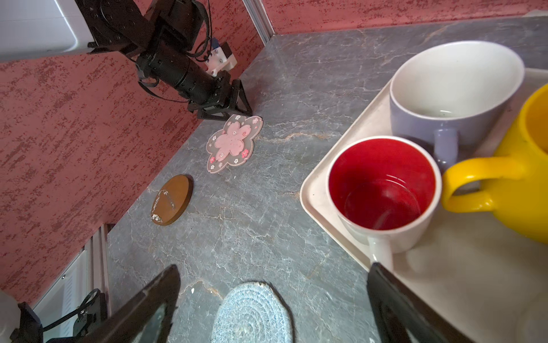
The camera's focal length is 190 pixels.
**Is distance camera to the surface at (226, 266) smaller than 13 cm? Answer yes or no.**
no

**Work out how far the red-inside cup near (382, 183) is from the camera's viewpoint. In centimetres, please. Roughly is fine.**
22 cm

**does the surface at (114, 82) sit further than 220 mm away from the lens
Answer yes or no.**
yes

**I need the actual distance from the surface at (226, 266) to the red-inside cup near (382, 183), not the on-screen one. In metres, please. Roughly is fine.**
0.24 m

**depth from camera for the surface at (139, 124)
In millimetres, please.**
509 mm

